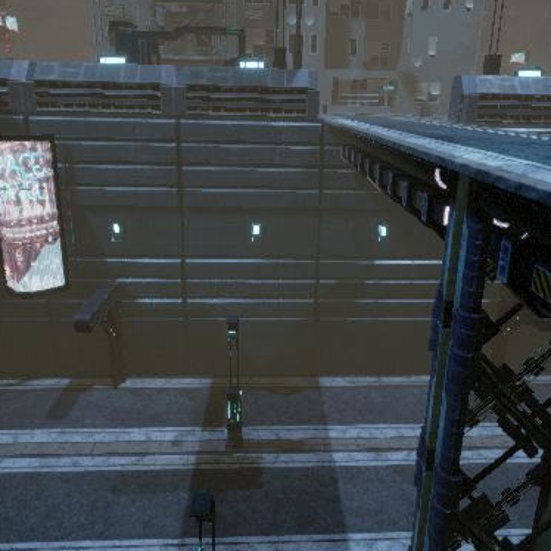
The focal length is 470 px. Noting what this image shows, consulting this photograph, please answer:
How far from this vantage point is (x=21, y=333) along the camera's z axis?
22154 mm

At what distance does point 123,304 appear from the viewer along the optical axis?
21.7 m

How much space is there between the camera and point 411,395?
2189 centimetres

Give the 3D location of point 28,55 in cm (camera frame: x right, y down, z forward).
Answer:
(-3190, -2876, 6000)

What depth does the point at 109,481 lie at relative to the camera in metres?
17.3

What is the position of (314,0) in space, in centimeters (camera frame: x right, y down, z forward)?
(263, -1844, 2975)

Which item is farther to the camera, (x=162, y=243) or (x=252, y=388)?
(x=252, y=388)

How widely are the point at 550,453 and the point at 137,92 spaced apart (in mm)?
18135

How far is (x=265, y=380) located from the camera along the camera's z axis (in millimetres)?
22978

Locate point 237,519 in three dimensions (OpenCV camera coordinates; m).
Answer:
(-1.14, 7.60, 15.83)

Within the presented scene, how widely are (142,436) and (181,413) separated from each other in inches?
75.2

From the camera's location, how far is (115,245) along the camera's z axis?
20.9m

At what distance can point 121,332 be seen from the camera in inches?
863

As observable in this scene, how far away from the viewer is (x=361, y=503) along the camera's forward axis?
16.4 metres

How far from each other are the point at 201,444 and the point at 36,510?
18.4ft

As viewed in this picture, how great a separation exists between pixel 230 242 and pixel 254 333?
4493mm

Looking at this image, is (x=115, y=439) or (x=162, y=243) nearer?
(x=115, y=439)

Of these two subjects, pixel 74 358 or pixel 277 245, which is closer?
pixel 277 245

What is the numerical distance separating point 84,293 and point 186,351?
5.27 meters

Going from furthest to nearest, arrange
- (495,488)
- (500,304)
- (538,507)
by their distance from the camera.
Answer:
(500,304)
(495,488)
(538,507)

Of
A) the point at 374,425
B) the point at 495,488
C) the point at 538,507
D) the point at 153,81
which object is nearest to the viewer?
the point at 538,507

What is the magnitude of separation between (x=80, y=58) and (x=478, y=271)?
219ft

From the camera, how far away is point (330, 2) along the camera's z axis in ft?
102
